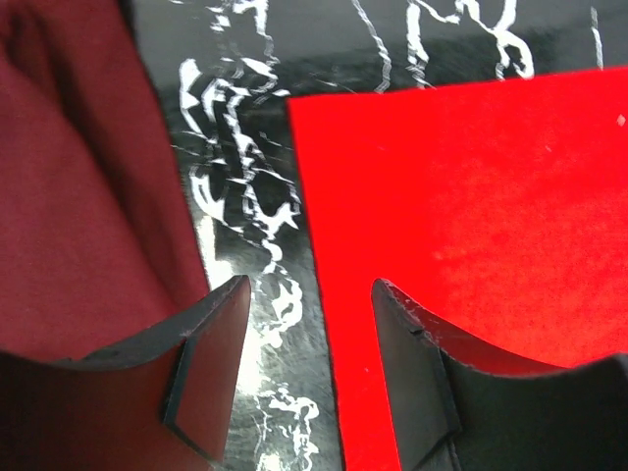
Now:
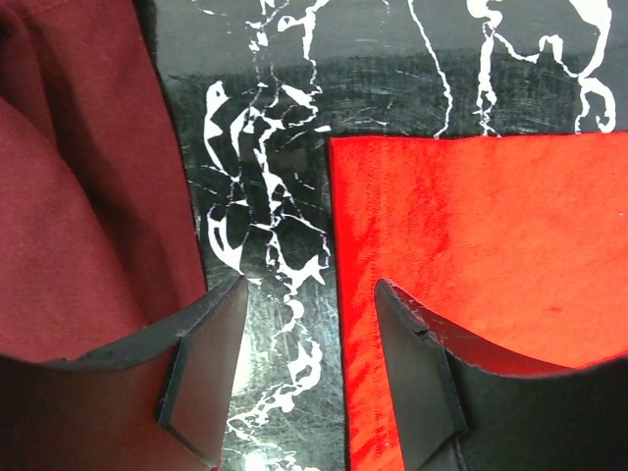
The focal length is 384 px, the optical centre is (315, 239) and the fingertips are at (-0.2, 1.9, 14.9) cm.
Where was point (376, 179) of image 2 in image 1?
[331, 133]
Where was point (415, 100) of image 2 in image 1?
[357, 62]
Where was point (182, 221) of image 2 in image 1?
[170, 180]
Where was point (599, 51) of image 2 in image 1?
[509, 9]
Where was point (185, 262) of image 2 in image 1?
[176, 215]
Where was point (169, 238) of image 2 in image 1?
[161, 195]
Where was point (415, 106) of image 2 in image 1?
[358, 67]
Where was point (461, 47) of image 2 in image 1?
[390, 13]
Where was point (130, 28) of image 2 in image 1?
[114, 19]
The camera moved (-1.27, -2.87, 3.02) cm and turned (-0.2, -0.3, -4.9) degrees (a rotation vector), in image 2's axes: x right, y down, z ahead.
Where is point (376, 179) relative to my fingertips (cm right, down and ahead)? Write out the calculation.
In image 1: (331, 133)
Lens distortion: small
Corrected for the turn = (331, 133) rotated by (0.2, 0.3, 4.9) degrees = (342, 133)
Disparity in y = 133 − 179 = -46 px
Pixels from centre = 133 − 239 = -106 px
Depth = (focal length × move down − pixels from centre × move ahead) / disparity = (384 × (-2.87) − (-106) × 3.02) / (-46) = (-1102.08 − (-320.12)) / (-46) = -781.96 / (-46) = 17.0 cm
Right of the camera = (x − centre x) × depth / focal length = (376 − 315) × 17.0 / 384 = 2.7 cm
Down from the camera = (y − centre y) × depth / focal length = (179 − 239) × 17.0 / 384 = -2.7 cm
From the fingertips = (right, down, depth) − fingertips = (2.7, -2.7, 17.0) − (-0.2, 1.9, 14.9) = (2.9, -4.6, 2.1) cm
Between the fingers? no
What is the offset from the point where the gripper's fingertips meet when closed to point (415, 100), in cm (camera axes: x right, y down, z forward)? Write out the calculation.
In image 1: (357, 62)
Lens distortion: small
Corrected for the turn = (357, 62) rotated by (0.2, 0.3, 4.9) degrees = (374, 65)
Disparity in x = 374 − 415 = -41 px
Pixels from centre = 374 − 315 = 59 px
Depth = (focal length × move right − pixels from centre × move ahead) / disparity = (384 × (-1.27) − 59 × 3.02) / (-41) = (-487.68 − 178.18) / (-41) = -665.86 / (-41) = 16.2 cm
Right of the camera = (x − centre x) × depth / focal length = (415 − 315) × 16.2 / 384 = 4.2 cm
Down from the camera = (y − centre y) × depth / focal length = (100 − 239) × 16.2 / 384 = -5.9 cm
From the fingertips = (right, down, depth) − fingertips = (4.2, -5.9, 16.2) − (-0.2, 1.9, 14.9) = (4.4, -7.8, 1.3) cm
Between the fingers? no
